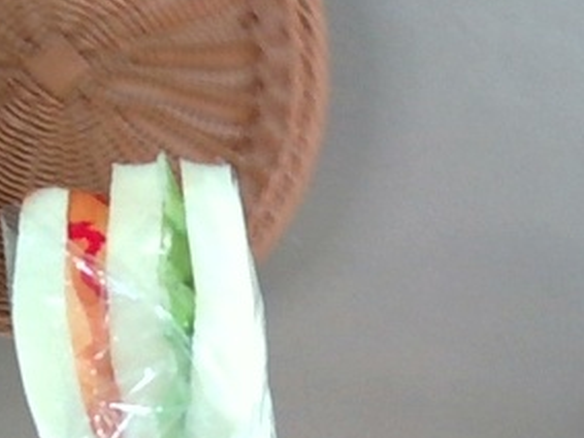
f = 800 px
[request] What's the length of the vector from the point at x=368, y=79 to the point at x=310, y=300 (cm)? Tell me briefly.
[reply] Roughly 13.7 cm.
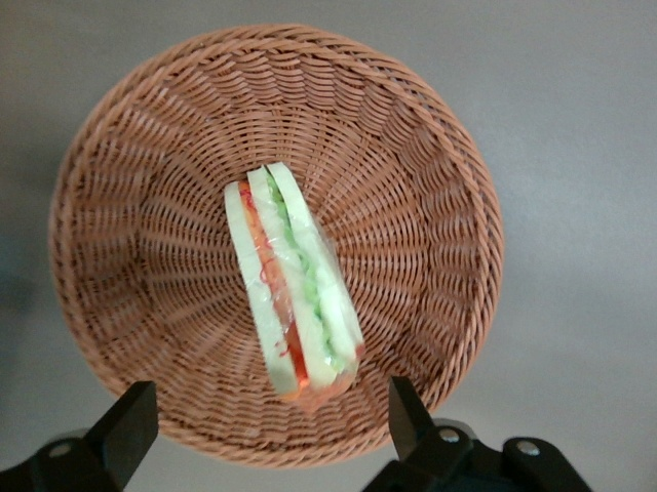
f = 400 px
[request] What's the length of the vector from the point at x=51, y=218 to the point at x=418, y=173 (cm)? Tell me briefly.
[reply] Roughly 24.2 cm.
